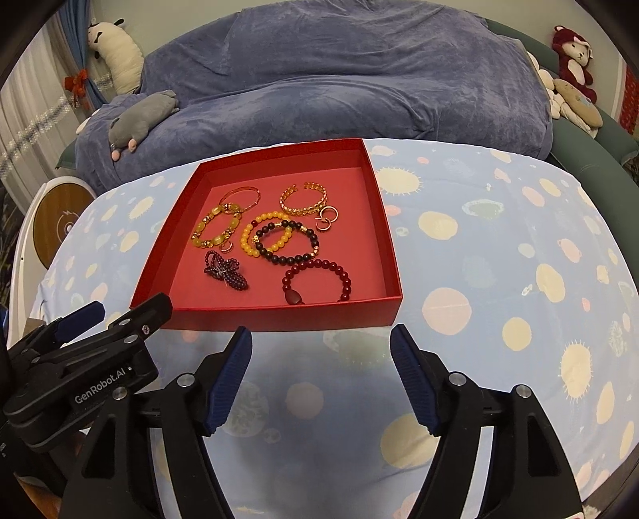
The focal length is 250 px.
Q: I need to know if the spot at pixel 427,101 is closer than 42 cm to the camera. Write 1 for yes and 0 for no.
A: 0
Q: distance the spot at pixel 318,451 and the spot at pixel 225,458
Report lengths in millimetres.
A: 79
